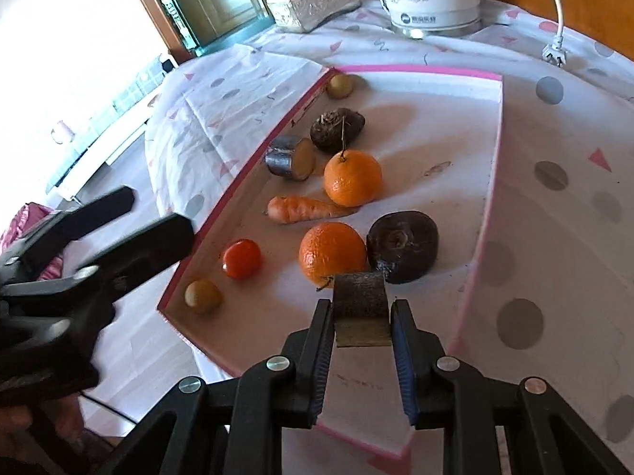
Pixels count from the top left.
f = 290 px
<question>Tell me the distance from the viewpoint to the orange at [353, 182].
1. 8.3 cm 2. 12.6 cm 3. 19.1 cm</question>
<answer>3</answer>
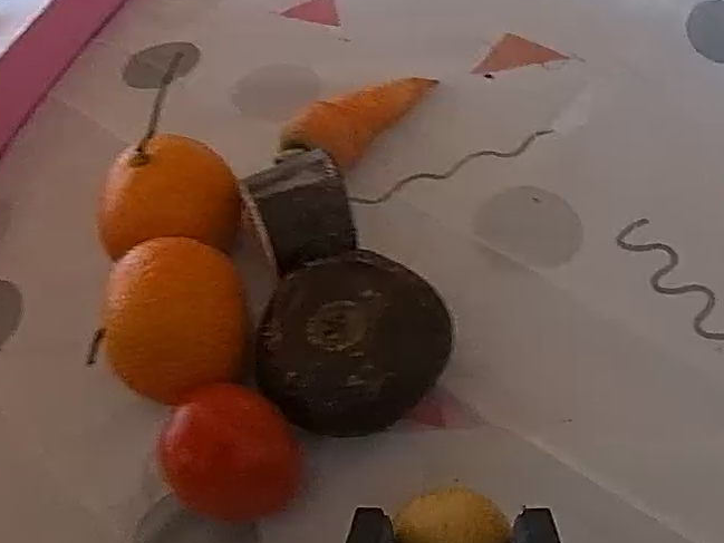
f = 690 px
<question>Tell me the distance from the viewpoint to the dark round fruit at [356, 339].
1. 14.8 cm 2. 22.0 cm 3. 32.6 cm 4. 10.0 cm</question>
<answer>1</answer>
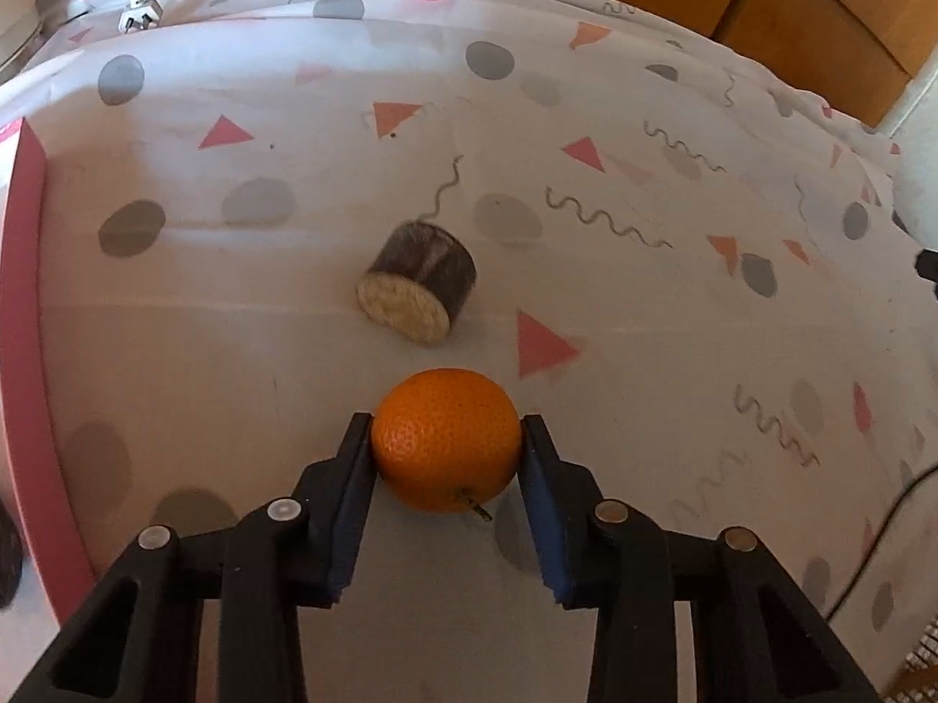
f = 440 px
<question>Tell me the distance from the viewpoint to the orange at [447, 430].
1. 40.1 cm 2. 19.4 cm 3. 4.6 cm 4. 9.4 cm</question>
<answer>4</answer>
